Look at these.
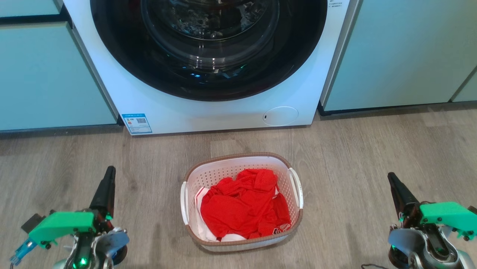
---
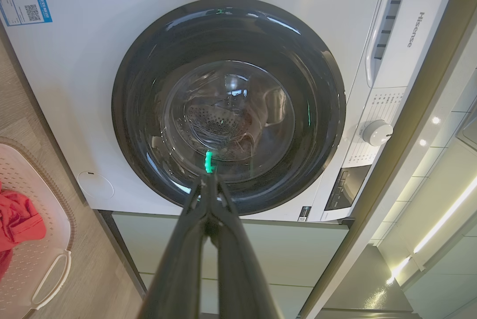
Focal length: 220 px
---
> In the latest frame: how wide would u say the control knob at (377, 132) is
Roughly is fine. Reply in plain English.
The control knob at (377, 132) is roughly 2 in across.
